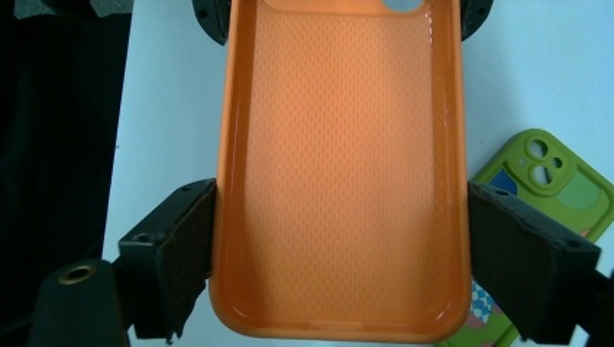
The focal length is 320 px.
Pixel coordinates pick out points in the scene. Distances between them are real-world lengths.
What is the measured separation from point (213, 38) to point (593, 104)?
261 mm

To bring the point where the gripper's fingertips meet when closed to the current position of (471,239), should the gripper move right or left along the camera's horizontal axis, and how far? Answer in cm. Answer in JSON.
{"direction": "right", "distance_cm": 3.5}

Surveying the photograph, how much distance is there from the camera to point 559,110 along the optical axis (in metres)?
0.222

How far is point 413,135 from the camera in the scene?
0.094 m

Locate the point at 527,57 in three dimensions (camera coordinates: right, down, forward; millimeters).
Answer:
(164, -87, 233)

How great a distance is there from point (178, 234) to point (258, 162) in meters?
0.035

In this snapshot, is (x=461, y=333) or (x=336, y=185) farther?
(x=461, y=333)

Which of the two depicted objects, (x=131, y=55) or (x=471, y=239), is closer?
(x=471, y=239)

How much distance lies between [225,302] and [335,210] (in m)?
0.039

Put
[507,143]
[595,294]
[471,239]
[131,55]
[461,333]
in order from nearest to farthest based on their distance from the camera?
1. [595,294]
2. [471,239]
3. [461,333]
4. [507,143]
5. [131,55]

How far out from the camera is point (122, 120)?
0.723 feet

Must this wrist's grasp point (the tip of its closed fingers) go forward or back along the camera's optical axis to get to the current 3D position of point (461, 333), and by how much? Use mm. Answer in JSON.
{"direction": "forward", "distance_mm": 65}

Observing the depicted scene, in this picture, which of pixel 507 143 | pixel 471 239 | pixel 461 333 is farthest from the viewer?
pixel 507 143

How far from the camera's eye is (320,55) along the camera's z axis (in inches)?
3.85

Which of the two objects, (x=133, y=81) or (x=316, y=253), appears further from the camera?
(x=133, y=81)

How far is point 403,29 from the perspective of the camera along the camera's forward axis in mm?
98

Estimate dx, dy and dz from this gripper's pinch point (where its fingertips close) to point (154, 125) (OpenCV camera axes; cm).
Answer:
(-11.6, -4.0, 10.7)

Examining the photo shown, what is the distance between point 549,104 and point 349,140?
210 mm

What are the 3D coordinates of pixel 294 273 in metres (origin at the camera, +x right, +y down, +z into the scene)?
(-0.003, 0.028, 0.087)

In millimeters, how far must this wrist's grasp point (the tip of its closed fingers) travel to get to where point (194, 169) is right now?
130

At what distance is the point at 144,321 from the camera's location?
0.197 feet

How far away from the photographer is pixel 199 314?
0.190 m

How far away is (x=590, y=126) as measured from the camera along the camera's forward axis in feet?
0.720

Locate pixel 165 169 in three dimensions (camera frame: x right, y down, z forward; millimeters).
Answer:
(-95, -2, 212)

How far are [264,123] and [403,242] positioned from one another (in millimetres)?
53

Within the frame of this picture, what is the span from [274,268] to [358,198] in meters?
0.031

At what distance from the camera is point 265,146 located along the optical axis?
94mm
